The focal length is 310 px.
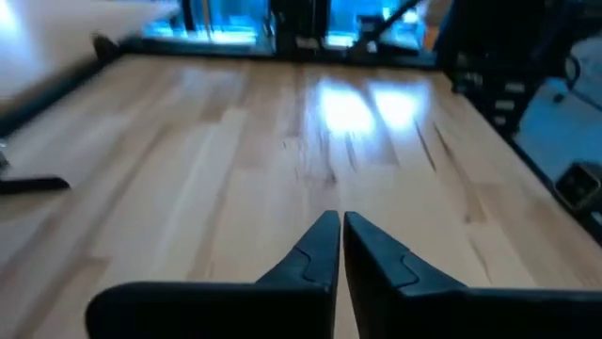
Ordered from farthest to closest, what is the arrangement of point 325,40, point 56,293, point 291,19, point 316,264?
point 325,40, point 291,19, point 56,293, point 316,264

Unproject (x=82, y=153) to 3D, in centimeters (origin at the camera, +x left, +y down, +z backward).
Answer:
(29.7, -2.6, -40.4)

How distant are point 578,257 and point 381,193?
20.7 cm

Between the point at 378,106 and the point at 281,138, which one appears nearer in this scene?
the point at 281,138

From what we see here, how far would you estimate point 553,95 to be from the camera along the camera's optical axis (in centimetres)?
241.1

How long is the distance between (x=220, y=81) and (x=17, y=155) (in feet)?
1.104

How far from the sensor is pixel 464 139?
0.478 metres

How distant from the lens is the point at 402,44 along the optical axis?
0.750 metres

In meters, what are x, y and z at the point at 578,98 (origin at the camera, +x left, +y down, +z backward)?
(-2.161, -0.582, -2.364)

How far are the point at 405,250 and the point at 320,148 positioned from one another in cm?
37.0

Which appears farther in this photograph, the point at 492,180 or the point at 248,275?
the point at 492,180

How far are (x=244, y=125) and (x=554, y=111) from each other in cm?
258.4

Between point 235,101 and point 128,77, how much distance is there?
0.788ft

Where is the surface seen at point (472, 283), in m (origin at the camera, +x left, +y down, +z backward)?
(-0.157, 0.103, -0.280)

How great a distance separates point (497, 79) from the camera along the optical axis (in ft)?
2.290

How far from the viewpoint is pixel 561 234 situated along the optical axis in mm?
333

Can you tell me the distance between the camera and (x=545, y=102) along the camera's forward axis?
2.304 meters

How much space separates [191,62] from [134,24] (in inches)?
16.20

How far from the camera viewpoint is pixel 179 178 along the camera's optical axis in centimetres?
37.3

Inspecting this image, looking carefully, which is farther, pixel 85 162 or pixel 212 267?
pixel 85 162

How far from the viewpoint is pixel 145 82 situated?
58.6 centimetres

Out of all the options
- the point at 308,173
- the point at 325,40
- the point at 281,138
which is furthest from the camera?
the point at 325,40

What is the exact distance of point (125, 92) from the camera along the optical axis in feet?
1.791
